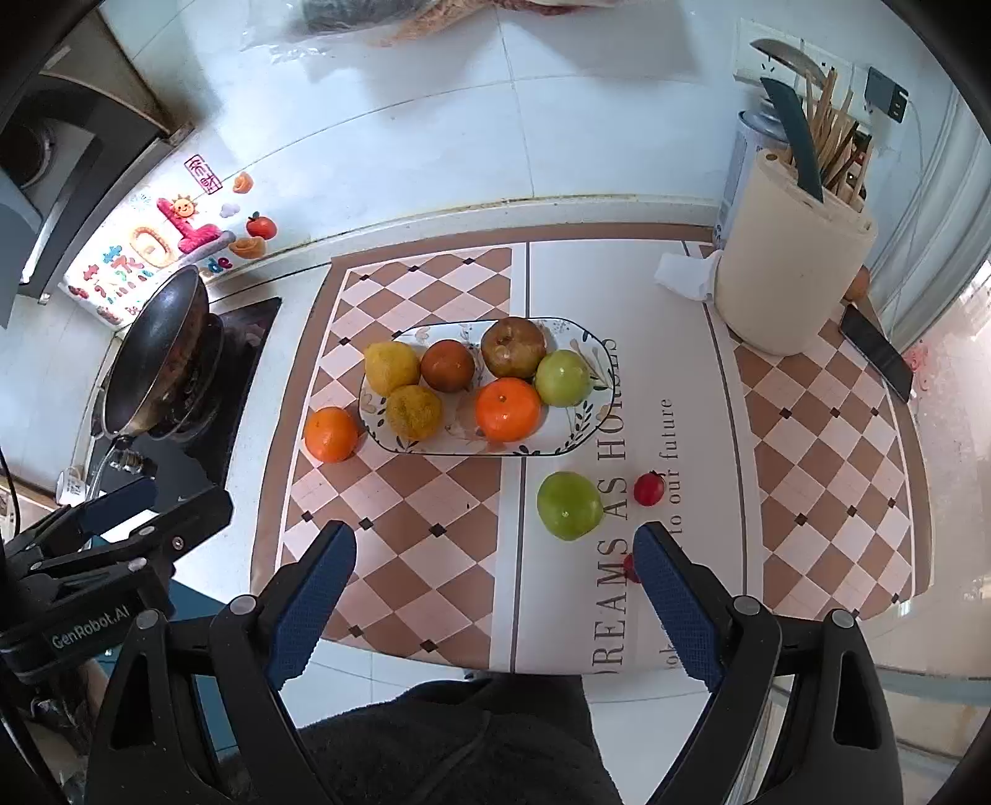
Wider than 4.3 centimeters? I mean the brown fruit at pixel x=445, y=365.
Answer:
Yep.
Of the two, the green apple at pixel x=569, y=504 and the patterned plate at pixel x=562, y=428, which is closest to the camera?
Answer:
The green apple.
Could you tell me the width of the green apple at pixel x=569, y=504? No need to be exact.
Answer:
Approx. 5 centimeters.
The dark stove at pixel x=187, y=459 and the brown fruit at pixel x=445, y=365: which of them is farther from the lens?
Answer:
The dark stove.
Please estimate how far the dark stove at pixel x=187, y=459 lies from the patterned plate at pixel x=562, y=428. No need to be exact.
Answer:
Approx. 59 centimeters.
